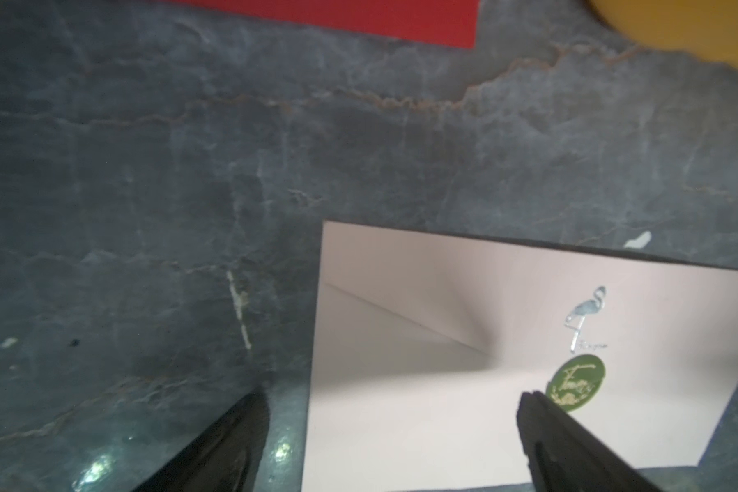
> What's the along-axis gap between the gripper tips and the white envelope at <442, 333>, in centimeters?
1.5cm
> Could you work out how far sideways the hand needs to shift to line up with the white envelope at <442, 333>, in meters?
right 0.019m
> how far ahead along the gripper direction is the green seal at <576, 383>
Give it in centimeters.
2.3cm
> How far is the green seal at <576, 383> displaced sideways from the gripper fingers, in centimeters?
right 8.4cm
